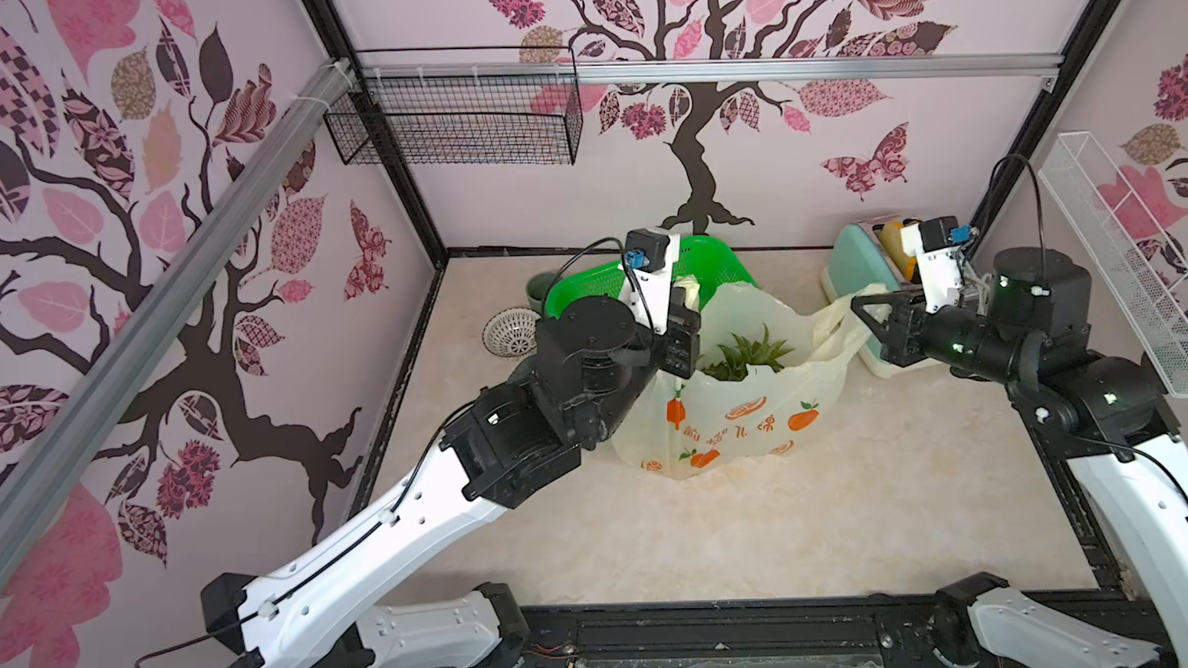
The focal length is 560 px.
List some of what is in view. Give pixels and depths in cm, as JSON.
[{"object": "small green bowl", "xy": [540, 286], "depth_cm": 107.2}]
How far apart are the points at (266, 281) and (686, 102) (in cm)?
71.8
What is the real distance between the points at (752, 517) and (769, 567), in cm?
7.5
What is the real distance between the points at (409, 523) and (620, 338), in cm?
19.9
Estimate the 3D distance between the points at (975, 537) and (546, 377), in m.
0.762
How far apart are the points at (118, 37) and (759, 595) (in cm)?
99.8
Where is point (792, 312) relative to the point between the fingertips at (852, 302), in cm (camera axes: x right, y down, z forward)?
-4.5, 1.4, 11.6
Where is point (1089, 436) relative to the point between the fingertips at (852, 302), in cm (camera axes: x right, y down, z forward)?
10.9, 10.1, -22.3
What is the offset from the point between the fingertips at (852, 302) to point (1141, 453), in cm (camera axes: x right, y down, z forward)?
13.7, 11.0, -23.8
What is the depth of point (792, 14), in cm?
89.9
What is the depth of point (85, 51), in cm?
53.1
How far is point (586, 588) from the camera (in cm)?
80.7
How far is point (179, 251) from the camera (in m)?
0.622
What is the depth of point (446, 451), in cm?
42.0
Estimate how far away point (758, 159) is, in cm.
110.5
